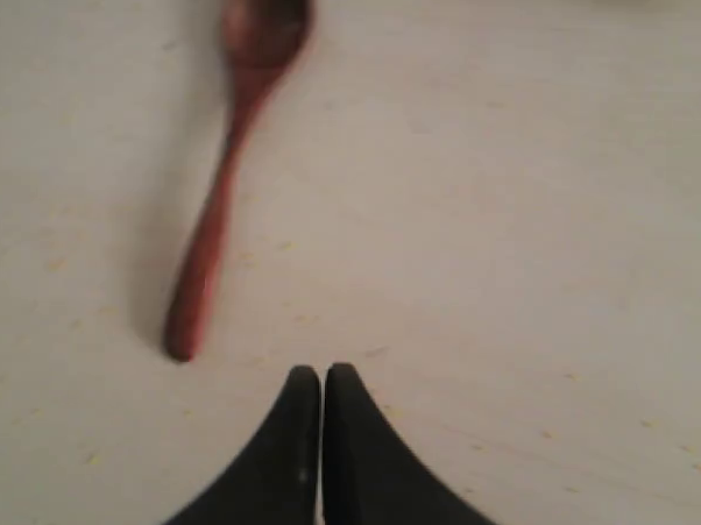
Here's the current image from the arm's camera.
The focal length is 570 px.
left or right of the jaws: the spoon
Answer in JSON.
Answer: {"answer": "left"}
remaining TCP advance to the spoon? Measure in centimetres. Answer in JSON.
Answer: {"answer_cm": 17.1}
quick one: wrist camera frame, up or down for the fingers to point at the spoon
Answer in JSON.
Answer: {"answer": "up"}
